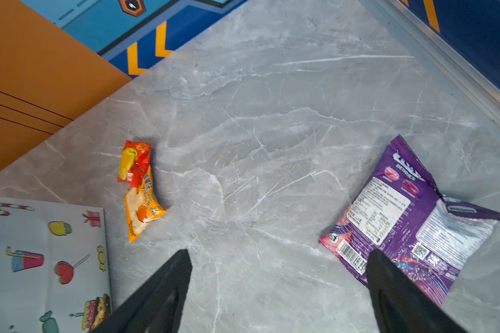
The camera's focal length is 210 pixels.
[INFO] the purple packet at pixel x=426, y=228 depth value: 21.4 centimetres.
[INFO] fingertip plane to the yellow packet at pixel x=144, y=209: 21.1 centimetres.
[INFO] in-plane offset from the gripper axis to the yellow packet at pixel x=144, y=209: 22.3 centimetres left, 17.2 centimetres down.
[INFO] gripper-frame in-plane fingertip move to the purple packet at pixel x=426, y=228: 15.4 centimetres right, 8.4 centimetres down.
